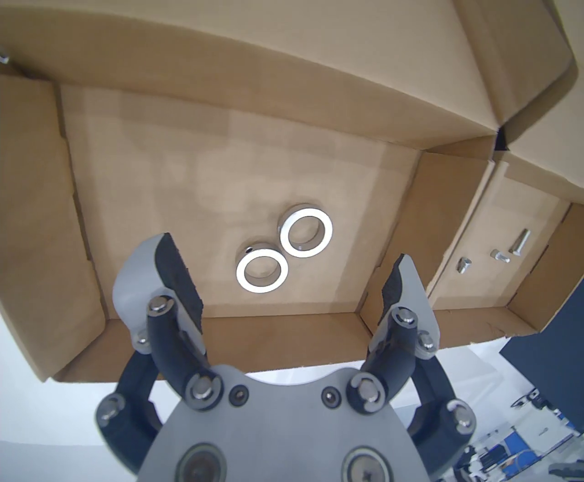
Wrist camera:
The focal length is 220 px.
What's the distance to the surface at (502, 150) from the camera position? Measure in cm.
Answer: 15.1 centimetres.
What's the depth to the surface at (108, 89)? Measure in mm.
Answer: 133 millimetres.
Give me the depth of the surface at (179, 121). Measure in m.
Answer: 0.151 metres.
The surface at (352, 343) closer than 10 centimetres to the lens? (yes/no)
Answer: No.
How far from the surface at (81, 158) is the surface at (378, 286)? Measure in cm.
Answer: 29.8 centimetres.
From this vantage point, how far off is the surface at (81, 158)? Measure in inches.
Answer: 5.8 inches.
